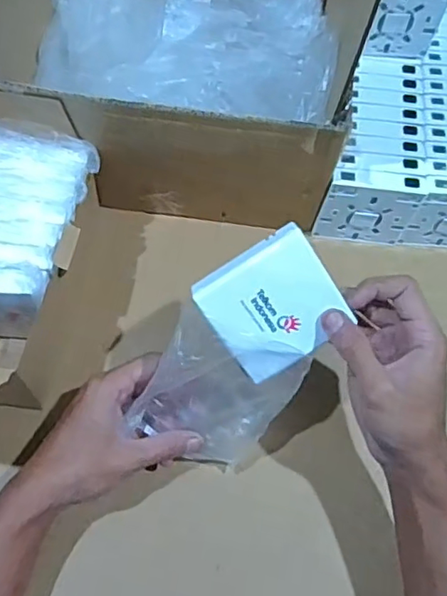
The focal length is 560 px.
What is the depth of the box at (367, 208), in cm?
54.1
